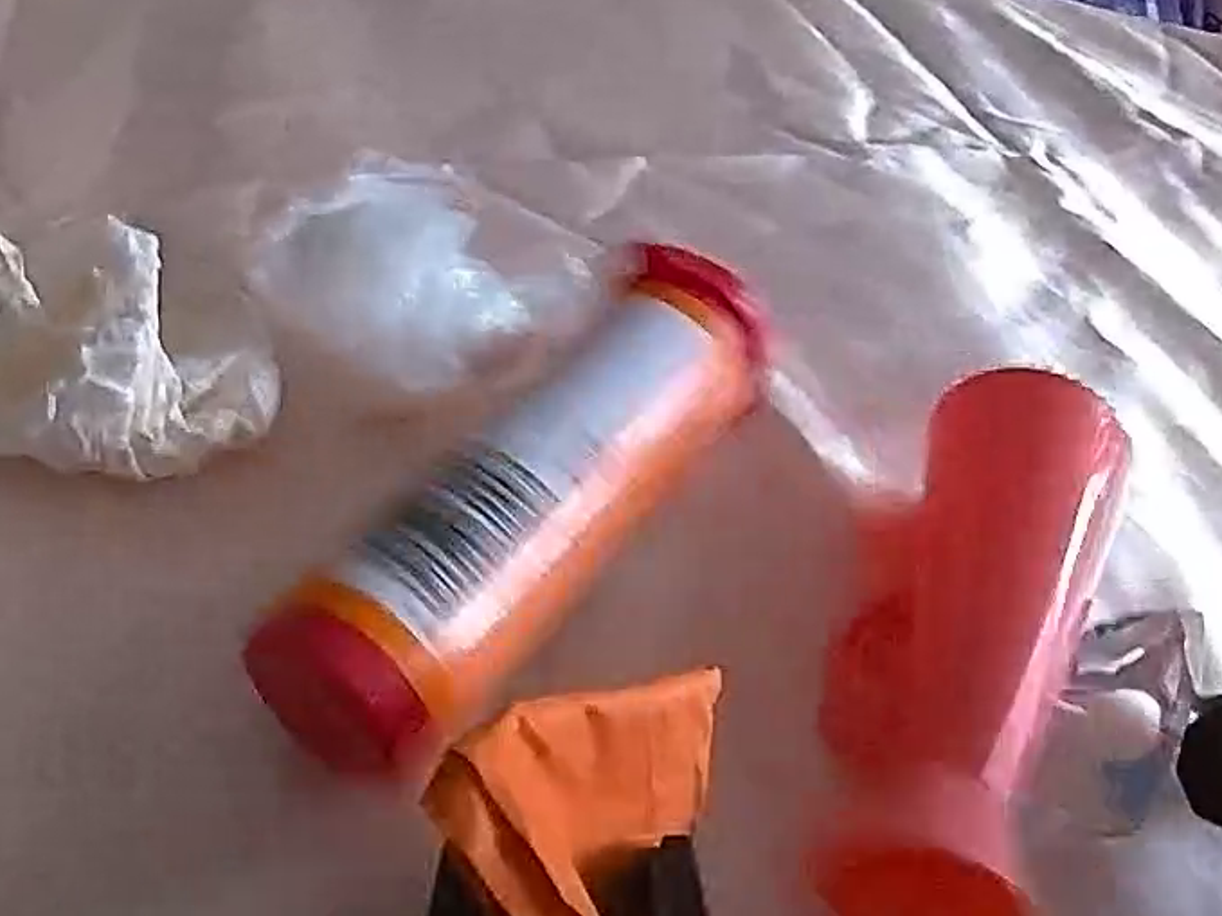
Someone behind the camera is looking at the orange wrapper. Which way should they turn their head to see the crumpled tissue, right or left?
left

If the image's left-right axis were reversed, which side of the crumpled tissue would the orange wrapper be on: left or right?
left

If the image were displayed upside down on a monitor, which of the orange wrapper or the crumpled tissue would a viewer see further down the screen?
the crumpled tissue

